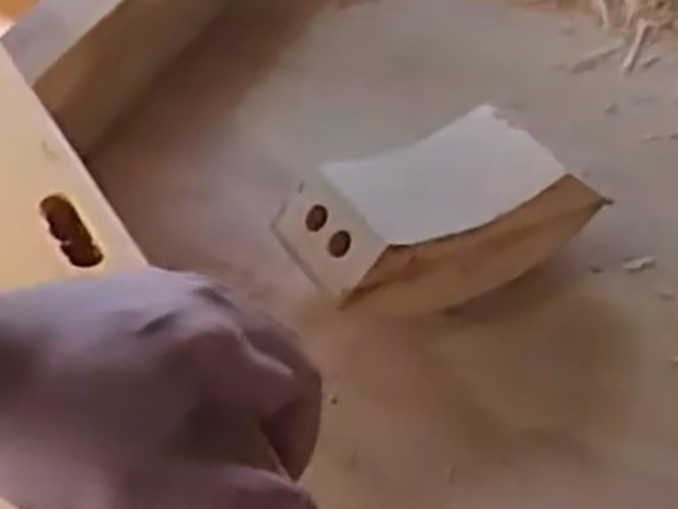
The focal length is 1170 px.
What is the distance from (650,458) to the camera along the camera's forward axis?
21.47 inches

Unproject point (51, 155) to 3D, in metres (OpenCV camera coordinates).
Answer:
(-0.132, -0.045, 0.540)

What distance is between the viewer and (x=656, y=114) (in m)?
0.738

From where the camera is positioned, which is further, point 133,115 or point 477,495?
point 133,115

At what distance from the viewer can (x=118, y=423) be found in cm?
37.3

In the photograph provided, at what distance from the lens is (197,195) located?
2.349 feet

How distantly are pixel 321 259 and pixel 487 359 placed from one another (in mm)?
99

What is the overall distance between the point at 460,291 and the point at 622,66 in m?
0.244

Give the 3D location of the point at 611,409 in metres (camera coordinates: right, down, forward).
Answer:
(0.133, 0.075, 0.569)

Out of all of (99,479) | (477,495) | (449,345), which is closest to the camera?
(99,479)

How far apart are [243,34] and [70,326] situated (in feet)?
1.509

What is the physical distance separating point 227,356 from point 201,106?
38.8 centimetres

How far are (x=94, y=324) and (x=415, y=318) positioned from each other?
251 mm

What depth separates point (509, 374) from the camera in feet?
1.933

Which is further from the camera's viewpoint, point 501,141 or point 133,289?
point 501,141

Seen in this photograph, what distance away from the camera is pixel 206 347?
388 mm

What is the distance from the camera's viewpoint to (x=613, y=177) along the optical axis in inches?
27.38

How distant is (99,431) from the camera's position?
37.2cm

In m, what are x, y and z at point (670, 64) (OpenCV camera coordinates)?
(0.217, -0.124, 0.772)

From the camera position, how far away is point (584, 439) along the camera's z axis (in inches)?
21.91

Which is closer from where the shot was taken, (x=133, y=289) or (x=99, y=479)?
(x=99, y=479)

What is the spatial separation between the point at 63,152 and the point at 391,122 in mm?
252

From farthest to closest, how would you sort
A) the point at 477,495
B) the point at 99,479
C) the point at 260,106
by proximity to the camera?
the point at 260,106 > the point at 477,495 > the point at 99,479
